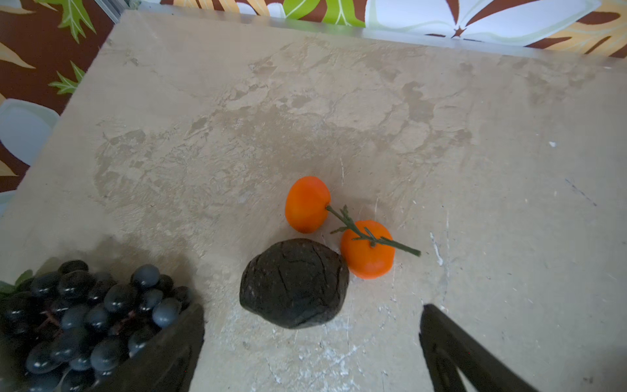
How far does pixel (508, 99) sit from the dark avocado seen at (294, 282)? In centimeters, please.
Around 27.2 cm.
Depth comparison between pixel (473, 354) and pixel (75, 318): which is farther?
Pixel (75, 318).
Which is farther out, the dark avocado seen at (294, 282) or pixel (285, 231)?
Pixel (285, 231).
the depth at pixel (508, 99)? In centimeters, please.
Around 22.6 cm.
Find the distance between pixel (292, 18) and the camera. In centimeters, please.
Around 30.4 cm.
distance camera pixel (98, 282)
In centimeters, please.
Around 16.7 cm.
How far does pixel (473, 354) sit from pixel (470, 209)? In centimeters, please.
Around 16.3 cm.
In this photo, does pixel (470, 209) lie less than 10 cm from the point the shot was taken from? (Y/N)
N.
